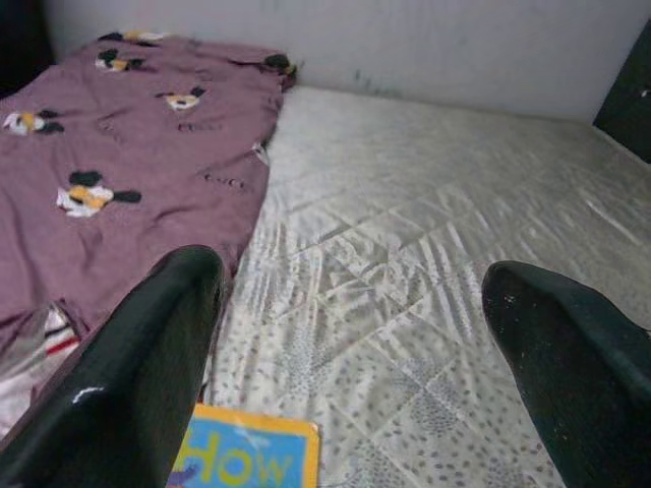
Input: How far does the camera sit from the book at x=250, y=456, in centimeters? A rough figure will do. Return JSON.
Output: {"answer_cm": 40}
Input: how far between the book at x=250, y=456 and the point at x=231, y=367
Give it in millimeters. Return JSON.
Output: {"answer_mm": 112}
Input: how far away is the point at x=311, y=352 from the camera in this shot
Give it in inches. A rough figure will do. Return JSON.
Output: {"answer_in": 20}
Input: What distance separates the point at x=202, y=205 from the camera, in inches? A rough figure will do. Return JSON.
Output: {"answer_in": 27}
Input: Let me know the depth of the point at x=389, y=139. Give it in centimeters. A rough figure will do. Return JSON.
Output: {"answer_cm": 107}
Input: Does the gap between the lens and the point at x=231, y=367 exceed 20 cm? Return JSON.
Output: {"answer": true}
